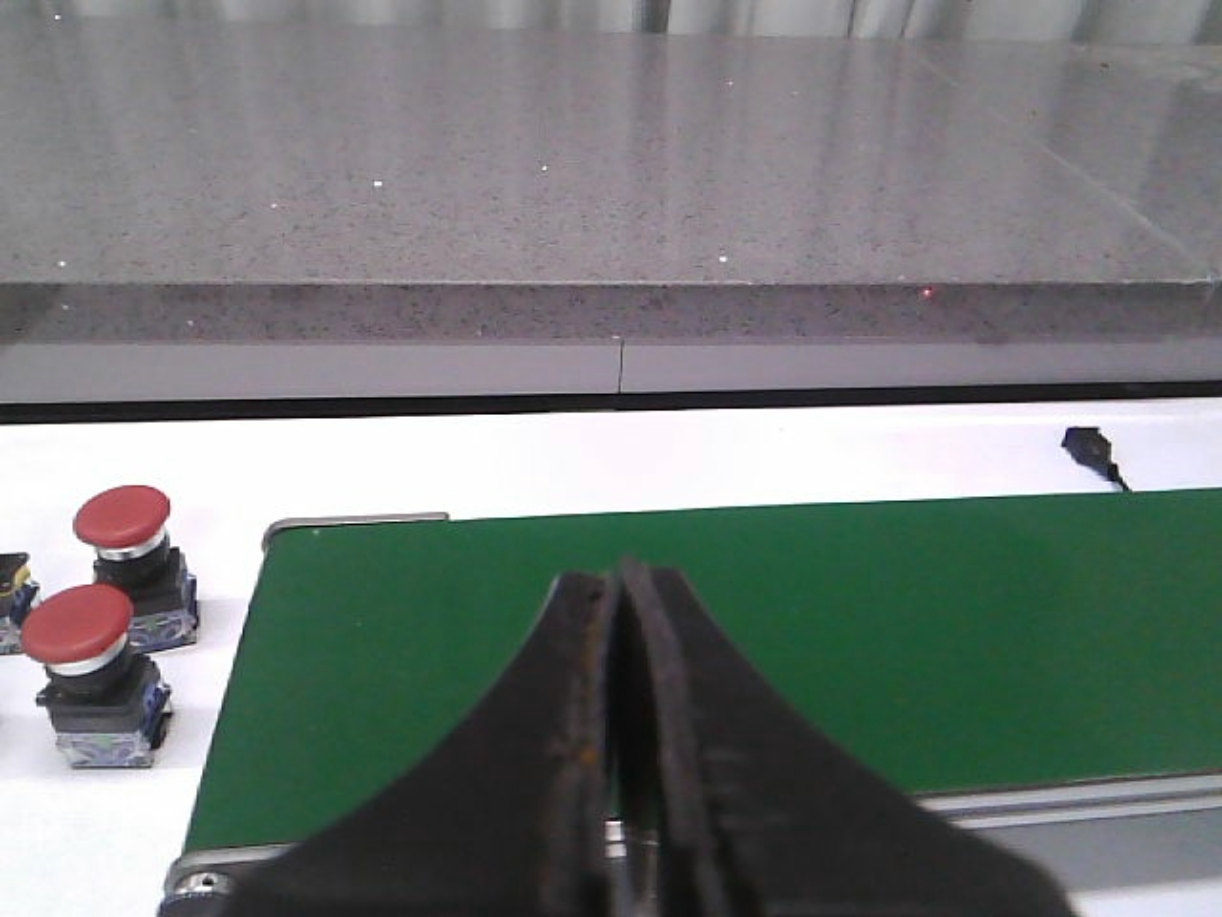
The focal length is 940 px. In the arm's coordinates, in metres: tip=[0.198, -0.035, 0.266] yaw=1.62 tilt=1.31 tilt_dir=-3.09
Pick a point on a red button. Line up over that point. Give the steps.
Red button: pixel (121, 516)
Going straight down, the gripper lands: below the picture
Offset right in the picture ≈ -0.201 m
Offset up in the picture ≈ 0.231 m
Picture right, in the arm's axes = (cos(yaw), sin(yaw)) = (cos(1.62), sin(1.62)) = (-0.049, 0.999)
Picture up, in the arm's axes = (-sin(yaw), cos(yaw)) = (-0.999, -0.049)
Move = offset right × picture right + offset up × picture up = -0.201 × (-0.049, 0.999) + 0.231 × (-0.999, -0.049) = (-0.221, -0.212) m
New position = tip + move = (0.198, -0.035) + (-0.221, -0.212) = (-0.023, -0.247) m
Distance to move = √((-0.221)² + (-0.212)²) = 0.306 m
Already lined up (within 0.02 m)? 0.306 ≥ 0.02, so no
